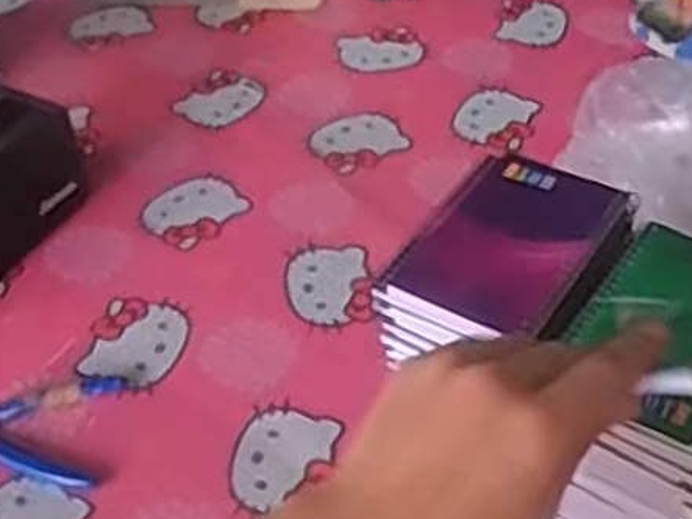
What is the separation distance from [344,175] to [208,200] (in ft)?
0.378

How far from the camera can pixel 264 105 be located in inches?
41.21

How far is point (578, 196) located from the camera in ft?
2.095

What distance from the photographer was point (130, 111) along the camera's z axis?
1.061 metres

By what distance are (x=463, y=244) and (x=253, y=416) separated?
234 mm

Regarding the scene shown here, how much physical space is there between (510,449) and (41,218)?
594 millimetres

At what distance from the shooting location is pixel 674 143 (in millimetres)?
845

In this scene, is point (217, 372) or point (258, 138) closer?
point (217, 372)

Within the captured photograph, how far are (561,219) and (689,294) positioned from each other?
0.276 feet

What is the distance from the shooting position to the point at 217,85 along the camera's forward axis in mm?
1067

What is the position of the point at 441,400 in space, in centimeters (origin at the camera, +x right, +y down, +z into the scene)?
(3.4, 5.0, 41.0)

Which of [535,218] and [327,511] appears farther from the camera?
[535,218]

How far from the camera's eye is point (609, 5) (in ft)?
3.722

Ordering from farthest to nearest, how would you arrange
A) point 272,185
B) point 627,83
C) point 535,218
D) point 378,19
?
point 378,19
point 272,185
point 627,83
point 535,218

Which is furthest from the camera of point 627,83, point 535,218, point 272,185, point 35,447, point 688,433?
point 272,185

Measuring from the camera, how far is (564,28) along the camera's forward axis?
1110 millimetres

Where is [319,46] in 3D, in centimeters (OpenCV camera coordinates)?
(-2.6, -21.0, 110.9)

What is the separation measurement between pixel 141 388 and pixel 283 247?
0.164 meters

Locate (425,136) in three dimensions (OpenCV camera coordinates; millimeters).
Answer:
(70, -108, 995)

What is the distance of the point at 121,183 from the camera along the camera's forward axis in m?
0.964

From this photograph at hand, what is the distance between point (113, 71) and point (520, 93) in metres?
0.404

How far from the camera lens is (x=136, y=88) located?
3.602 feet

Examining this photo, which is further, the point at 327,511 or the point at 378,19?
the point at 378,19
